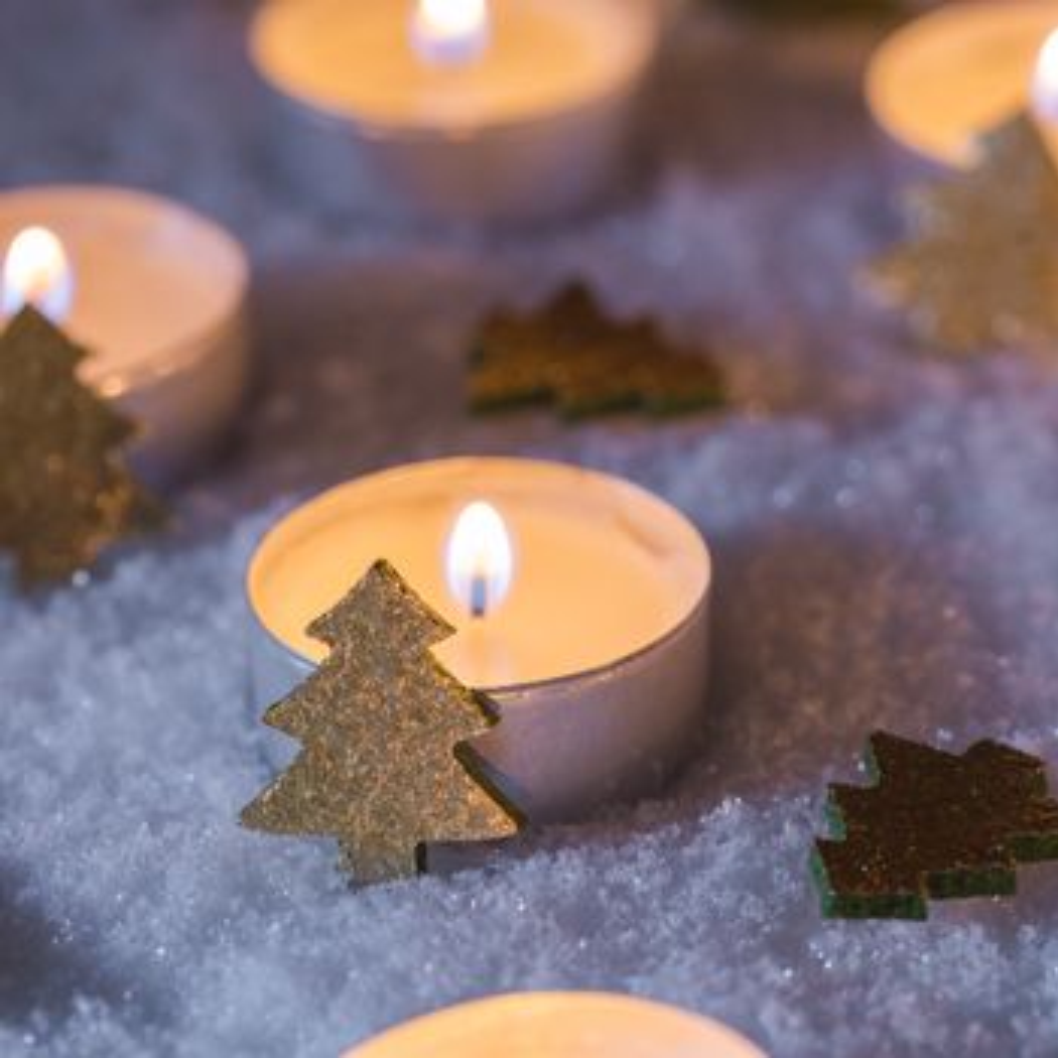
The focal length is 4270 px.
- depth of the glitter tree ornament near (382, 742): 33.7 cm.
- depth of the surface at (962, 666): 36.4 cm.
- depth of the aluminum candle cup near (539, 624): 36.2 cm.
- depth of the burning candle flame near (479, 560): 35.6 cm.
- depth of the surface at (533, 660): 35.7 cm.
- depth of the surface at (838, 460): 39.2 cm.
